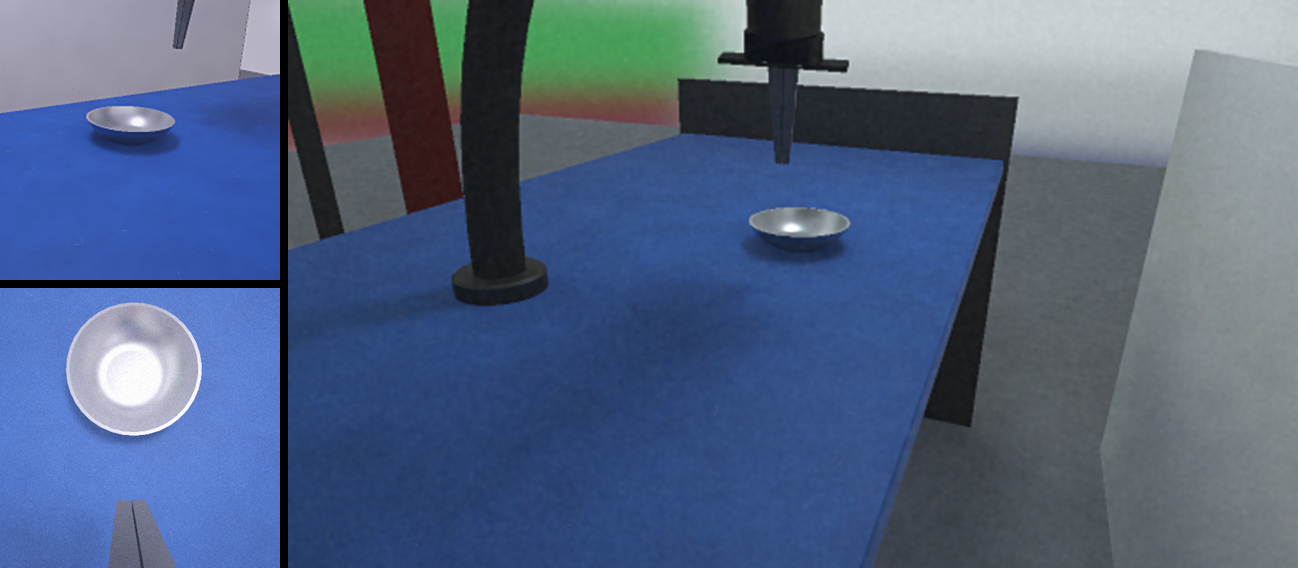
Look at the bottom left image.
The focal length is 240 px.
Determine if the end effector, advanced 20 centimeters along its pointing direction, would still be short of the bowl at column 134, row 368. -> no
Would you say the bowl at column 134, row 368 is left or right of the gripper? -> right
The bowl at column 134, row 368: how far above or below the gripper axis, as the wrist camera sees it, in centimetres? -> 7.8 centimeters up
